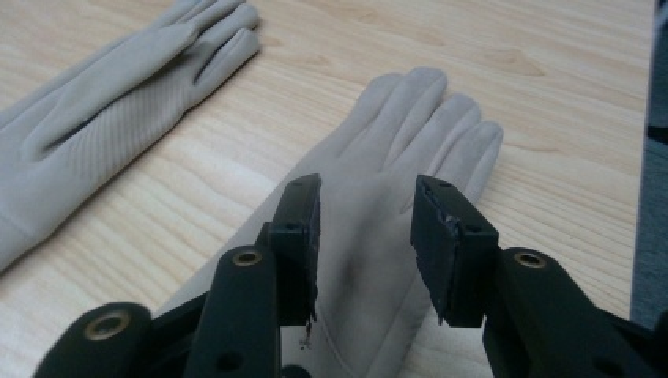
Question: Now determine: the surface at (77,142) or the surface at (462,342), which is farther from the camera?
Answer: The surface at (77,142).

Question: Does the gap between the lens and the surface at (621,284) exceed 0.36 metres?
Answer: no

Question: Which one is more distant from the lens: the surface at (463,333) or the surface at (653,148)?
Answer: It's the surface at (653,148).

Question: how about the surface at (19,137), is it farther than 0.08 metres from the camera
Answer: yes

